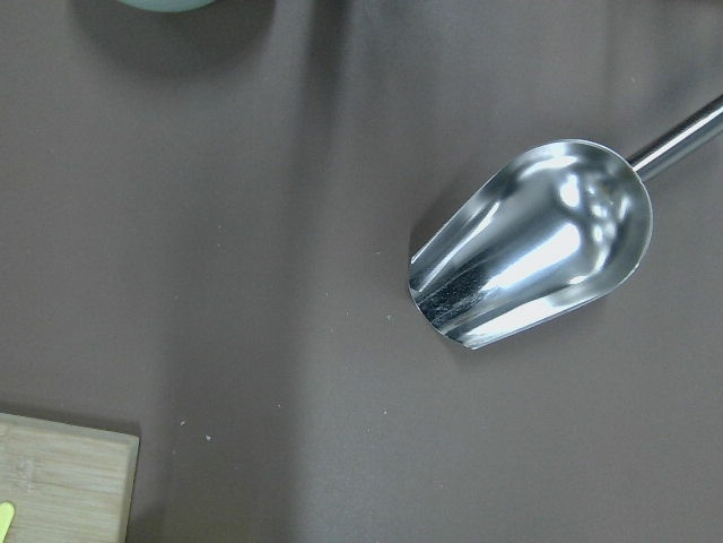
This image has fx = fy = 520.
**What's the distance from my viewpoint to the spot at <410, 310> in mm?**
approx. 347 mm

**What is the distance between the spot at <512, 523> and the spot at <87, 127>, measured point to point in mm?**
approx. 385 mm

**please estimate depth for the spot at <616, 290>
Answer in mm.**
approx. 349 mm

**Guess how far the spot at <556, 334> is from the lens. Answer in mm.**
approx. 349 mm

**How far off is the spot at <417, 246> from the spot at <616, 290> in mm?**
approx. 136 mm

